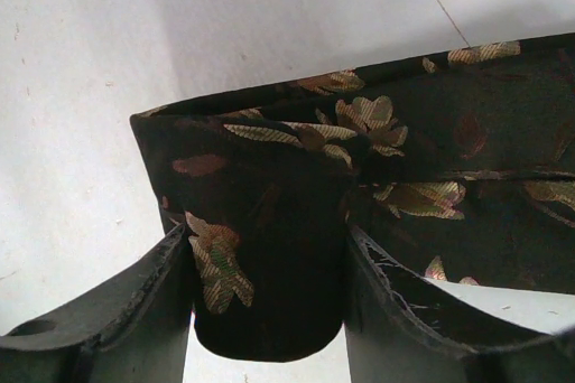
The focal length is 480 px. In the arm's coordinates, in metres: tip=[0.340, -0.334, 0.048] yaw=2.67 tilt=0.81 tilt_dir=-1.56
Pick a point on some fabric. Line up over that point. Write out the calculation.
Fabric: pixel (439, 152)
Spot straight below the gripper: (314, 205)
Gap right in the picture ≈ 0.047 m
Gap up in the picture ≈ 0.025 m
Picture right, in the arm's axes = (cos(yaw), sin(yaw)) = (cos(2.67), sin(2.67)) = (-0.891, 0.454)
Picture up, in the arm's axes = (-sin(yaw), cos(yaw)) = (-0.454, -0.891)
Move = gap right × picture right + gap up × picture up = 0.047 × (-0.891, 0.454) + 0.025 × (-0.454, -0.891) = (-0.053, -0.001) m
Goal = tip + move = (0.340, -0.334) + (-0.053, -0.001) = (0.287, -0.335) m
Length of the move = √((-0.053)² + (-0.001)²) = 0.053 m
Lined up before the move (within 0.02 m)? 0.053 ≥ 0.02, so no
